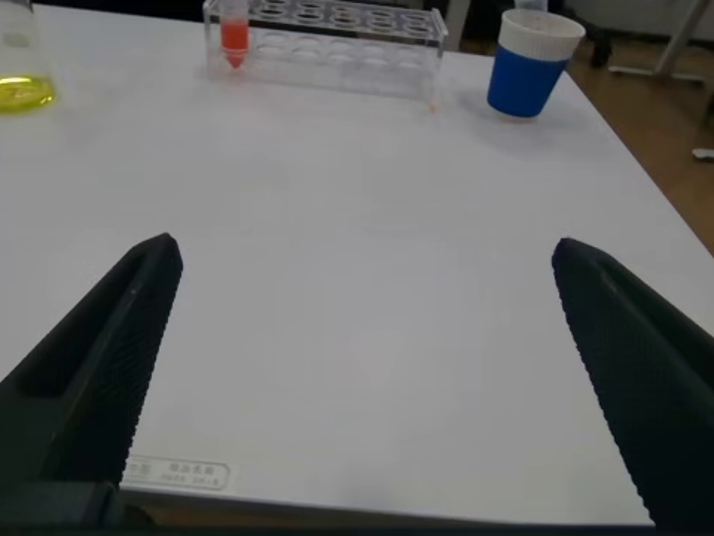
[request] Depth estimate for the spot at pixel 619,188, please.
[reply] 44.3 centimetres
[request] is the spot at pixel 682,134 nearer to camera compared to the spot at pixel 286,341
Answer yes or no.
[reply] no
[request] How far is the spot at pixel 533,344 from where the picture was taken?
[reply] 29.6 centimetres
